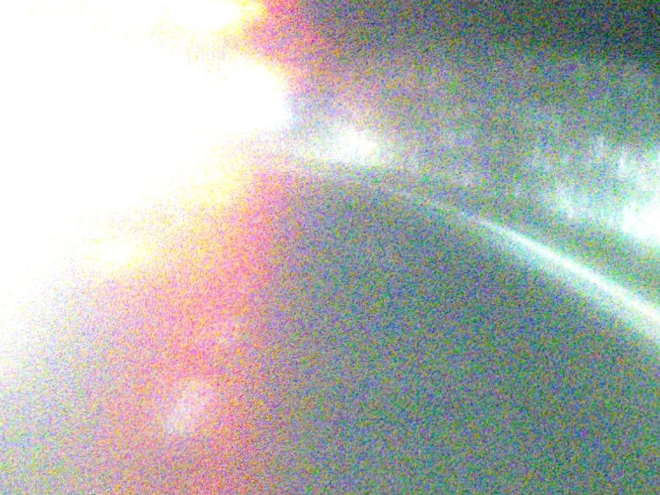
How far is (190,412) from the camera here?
15338mm

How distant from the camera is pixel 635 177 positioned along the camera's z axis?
998 inches

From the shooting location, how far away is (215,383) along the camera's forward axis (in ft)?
56.8

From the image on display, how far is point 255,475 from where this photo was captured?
12751 millimetres

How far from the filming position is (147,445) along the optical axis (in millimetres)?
13768

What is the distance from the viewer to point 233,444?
14088 millimetres

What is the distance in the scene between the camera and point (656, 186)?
25204 mm

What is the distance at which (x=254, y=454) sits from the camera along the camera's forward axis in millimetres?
13850
